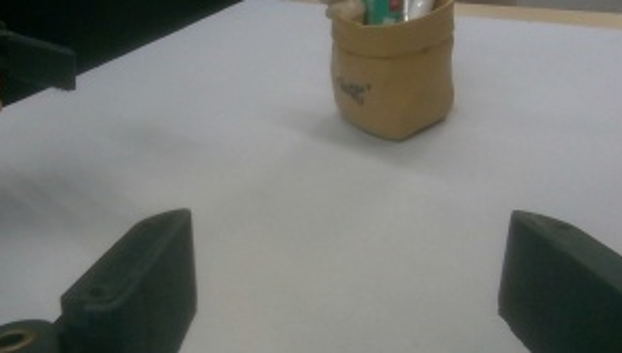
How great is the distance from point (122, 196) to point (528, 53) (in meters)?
0.332

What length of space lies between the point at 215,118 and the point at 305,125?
0.269 feet

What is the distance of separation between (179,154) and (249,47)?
0.209m

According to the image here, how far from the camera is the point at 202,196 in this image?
28.9cm

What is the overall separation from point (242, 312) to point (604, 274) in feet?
0.539

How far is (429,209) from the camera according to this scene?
0.245 metres

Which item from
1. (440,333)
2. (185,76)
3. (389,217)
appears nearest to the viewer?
(440,333)

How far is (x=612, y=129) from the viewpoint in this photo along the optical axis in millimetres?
277

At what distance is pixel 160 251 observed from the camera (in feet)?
0.253

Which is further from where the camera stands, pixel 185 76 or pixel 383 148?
pixel 185 76

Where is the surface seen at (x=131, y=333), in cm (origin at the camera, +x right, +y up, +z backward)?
(-2.6, -2.3, -6.5)

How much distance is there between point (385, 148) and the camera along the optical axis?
301 mm

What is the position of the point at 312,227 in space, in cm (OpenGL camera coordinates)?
(0.1, -2.8, -24.8)

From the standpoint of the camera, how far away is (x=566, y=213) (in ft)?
0.740

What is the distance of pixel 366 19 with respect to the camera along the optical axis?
0.301 metres

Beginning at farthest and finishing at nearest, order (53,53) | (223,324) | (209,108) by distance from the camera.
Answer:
1. (209,108)
2. (53,53)
3. (223,324)

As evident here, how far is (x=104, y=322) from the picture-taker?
62 millimetres

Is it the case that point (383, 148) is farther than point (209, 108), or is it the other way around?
point (209, 108)

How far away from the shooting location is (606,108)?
0.296 metres

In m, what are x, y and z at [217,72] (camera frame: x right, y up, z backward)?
(-0.093, 0.103, -0.461)

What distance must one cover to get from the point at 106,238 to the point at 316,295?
140mm

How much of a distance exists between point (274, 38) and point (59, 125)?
23.6 centimetres

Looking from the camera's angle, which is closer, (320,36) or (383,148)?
(383,148)
